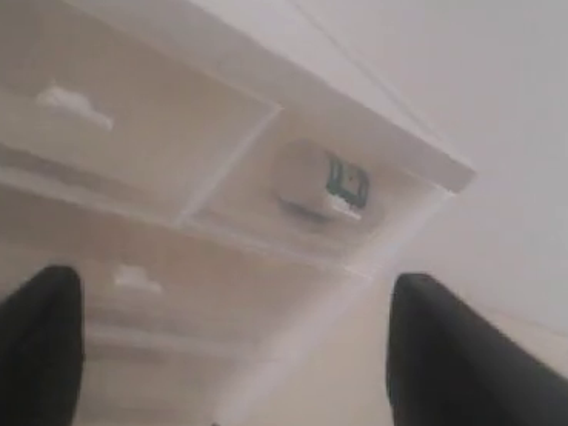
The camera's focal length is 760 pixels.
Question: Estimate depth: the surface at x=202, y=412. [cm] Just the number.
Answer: 49.1

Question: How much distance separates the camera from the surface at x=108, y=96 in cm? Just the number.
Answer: 28.9

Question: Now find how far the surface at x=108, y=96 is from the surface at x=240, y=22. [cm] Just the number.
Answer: 6.3

